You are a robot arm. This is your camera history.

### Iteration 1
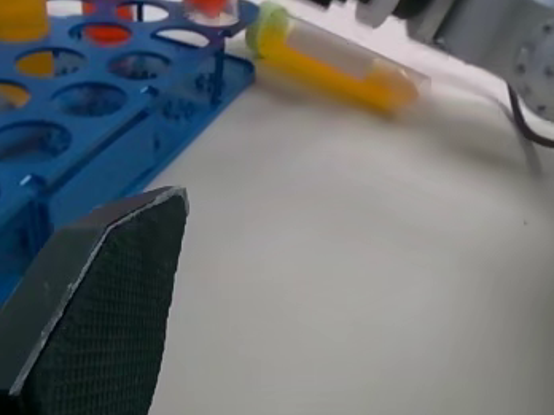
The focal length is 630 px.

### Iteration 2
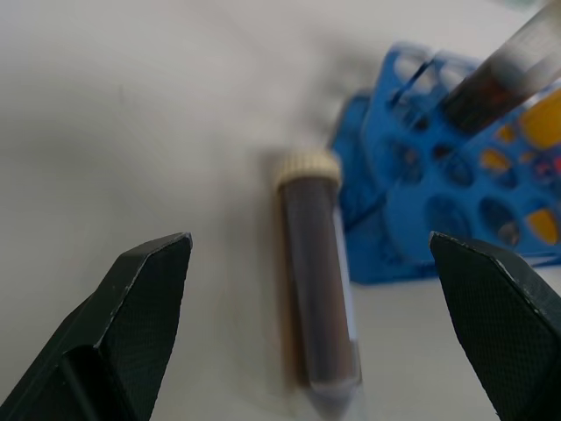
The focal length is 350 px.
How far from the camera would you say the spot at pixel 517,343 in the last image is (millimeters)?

64 mm.

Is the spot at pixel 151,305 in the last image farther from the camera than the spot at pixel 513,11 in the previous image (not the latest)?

No.


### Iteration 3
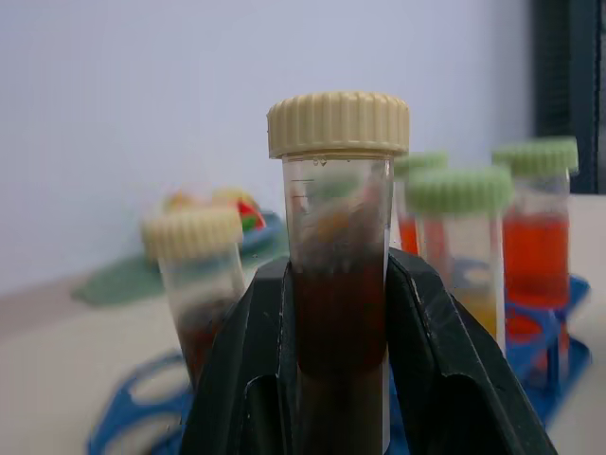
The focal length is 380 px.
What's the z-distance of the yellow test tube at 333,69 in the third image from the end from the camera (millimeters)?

367 mm.

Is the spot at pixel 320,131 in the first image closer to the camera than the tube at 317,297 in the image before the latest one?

No.

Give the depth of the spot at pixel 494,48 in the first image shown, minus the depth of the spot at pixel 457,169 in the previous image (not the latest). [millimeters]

110 mm.

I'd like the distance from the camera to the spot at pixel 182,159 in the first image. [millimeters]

314 mm.

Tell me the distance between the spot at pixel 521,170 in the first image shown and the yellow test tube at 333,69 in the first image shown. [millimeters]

124 mm.

